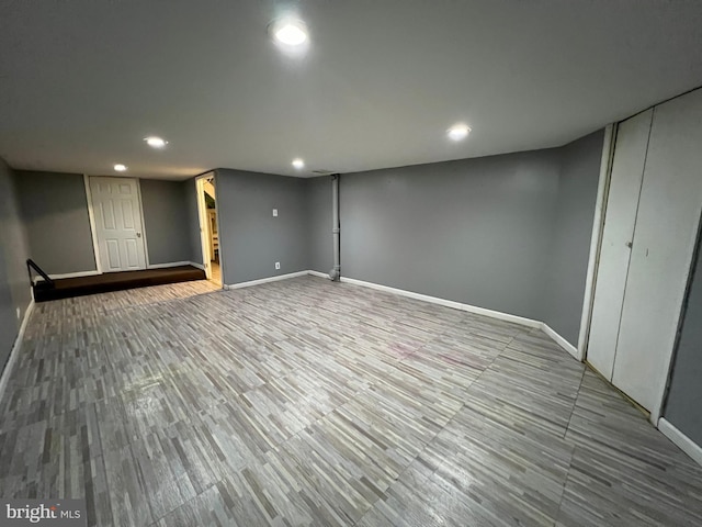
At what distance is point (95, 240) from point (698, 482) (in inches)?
340

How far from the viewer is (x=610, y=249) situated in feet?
7.93

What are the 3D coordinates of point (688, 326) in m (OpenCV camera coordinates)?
(2.15, 0.40, 1.71)

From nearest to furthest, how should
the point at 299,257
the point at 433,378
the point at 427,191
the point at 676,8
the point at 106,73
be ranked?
1. the point at 676,8
2. the point at 106,73
3. the point at 433,378
4. the point at 427,191
5. the point at 299,257

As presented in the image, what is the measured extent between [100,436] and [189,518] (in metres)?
1.00

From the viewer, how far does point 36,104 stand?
195 centimetres

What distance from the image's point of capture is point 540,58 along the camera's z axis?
1398 millimetres

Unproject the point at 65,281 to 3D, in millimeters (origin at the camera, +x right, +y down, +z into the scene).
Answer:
(-5470, 346, 5141)

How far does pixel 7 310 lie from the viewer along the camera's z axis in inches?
105

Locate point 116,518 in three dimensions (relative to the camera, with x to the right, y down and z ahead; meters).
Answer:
(-1.10, 1.20, 1.26)

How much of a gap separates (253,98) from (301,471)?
7.87 feet

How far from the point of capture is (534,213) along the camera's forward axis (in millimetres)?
3344

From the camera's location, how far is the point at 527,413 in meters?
1.99

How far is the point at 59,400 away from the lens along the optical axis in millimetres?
2090

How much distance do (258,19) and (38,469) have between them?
2.59m

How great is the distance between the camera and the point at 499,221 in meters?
3.63

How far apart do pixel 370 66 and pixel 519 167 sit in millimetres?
2788

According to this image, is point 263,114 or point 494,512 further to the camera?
point 263,114

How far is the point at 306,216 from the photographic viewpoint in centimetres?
635

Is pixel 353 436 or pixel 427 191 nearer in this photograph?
pixel 353 436

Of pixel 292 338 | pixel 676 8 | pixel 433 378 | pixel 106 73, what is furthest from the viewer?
pixel 292 338

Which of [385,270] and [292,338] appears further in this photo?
[385,270]

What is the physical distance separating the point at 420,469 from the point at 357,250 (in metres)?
4.27
